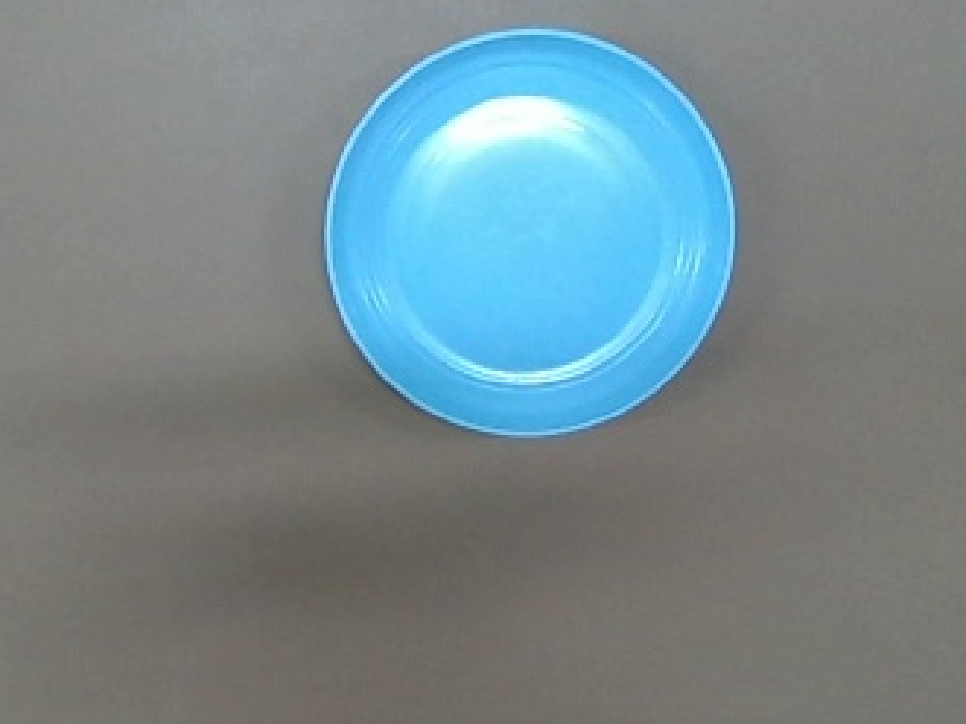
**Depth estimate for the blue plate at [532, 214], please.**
approx. 56 centimetres

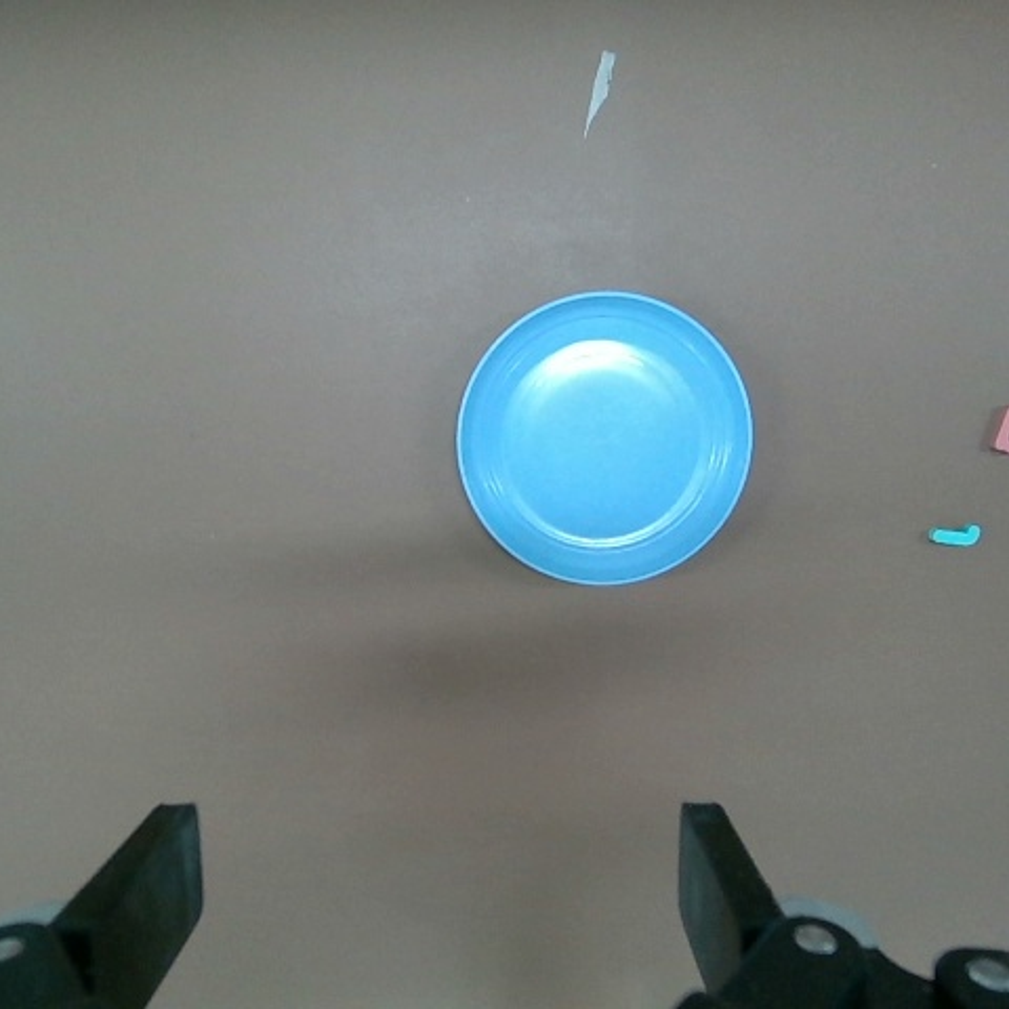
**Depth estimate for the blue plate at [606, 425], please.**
approx. 56 centimetres

